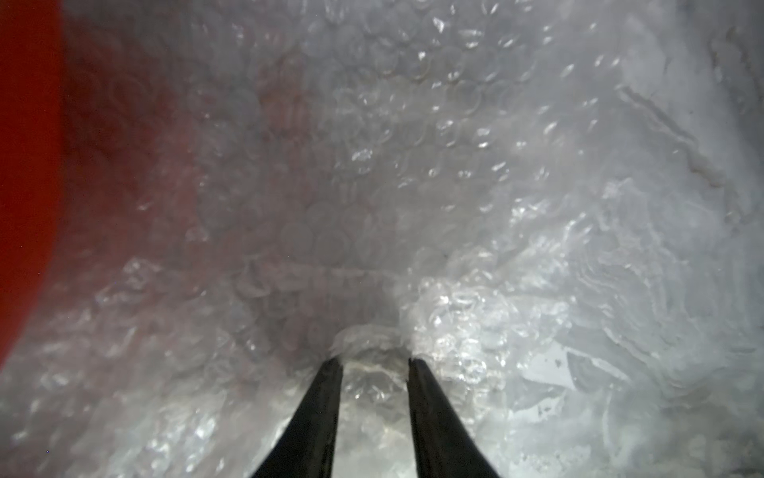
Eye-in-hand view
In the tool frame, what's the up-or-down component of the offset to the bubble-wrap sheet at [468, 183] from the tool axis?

Up: 6.0 centimeters

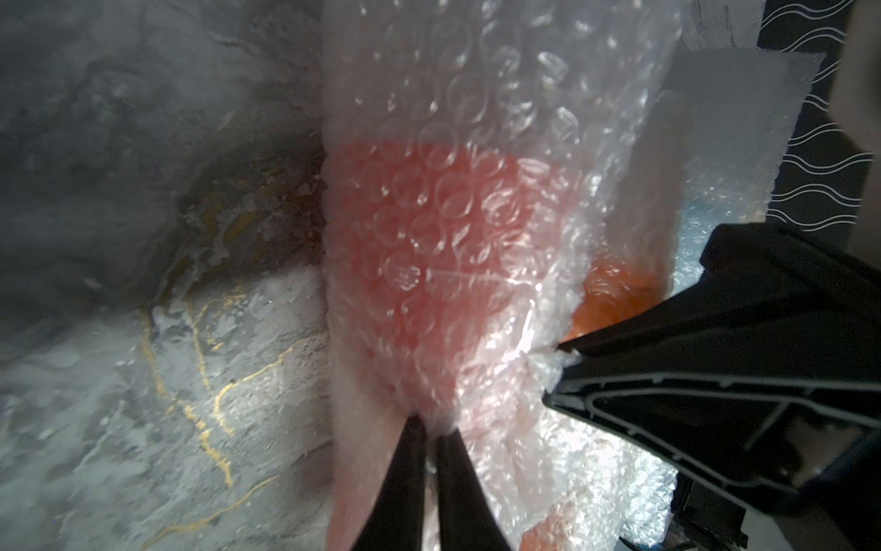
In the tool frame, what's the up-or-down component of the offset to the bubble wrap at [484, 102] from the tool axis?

Up: 8.7 centimeters

